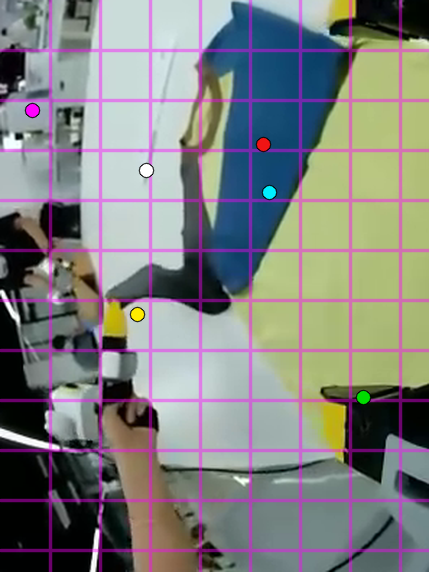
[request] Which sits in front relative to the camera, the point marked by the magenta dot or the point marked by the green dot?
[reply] point marked by the green dot
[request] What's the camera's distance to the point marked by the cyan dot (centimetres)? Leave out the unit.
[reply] 29.7
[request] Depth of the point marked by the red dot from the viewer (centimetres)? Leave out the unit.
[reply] 27.9
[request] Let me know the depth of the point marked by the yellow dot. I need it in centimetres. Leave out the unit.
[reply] 85.5
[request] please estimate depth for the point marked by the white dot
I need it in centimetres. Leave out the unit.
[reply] 55.3
